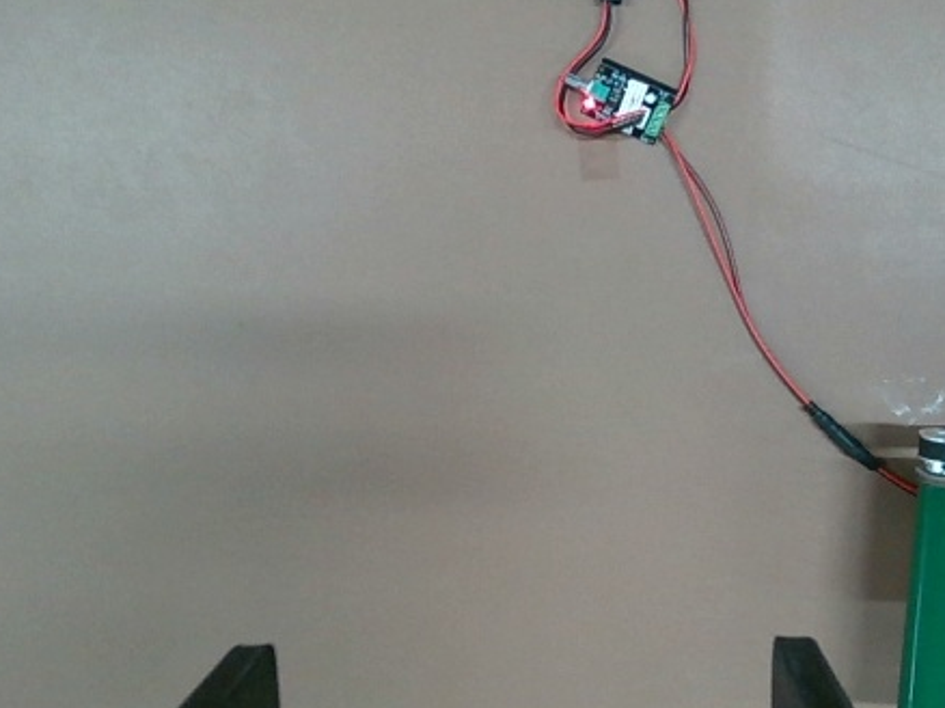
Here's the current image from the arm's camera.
- For a straight-on approach to the small circuit board near (622, 91), what lateral and vertical repositioning does the gripper need first? A rough figure will do. Spell it out.
- right: thirty-three millimetres, up: one hundred eighty-one millimetres
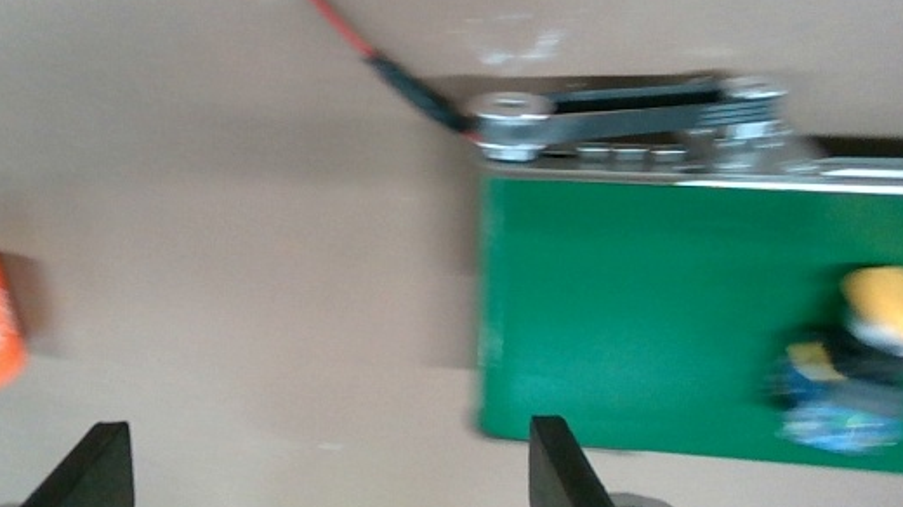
- For a straight-on approach to the yellow button near (886, 297), what lateral and vertical repositioning does the gripper need first? A rough figure will do. Spell it out.
- right: two hundred eleven millimetres, up: seven millimetres
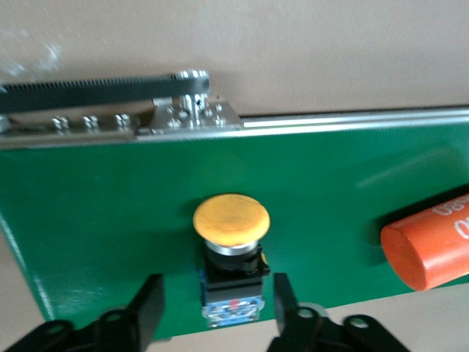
- For a straight-on approach to the yellow button near (230, 220), what lateral and vertical repositioning does the gripper need first? A rough figure will do. Spell it out.
- right: seven millimetres, up: forty-one millimetres
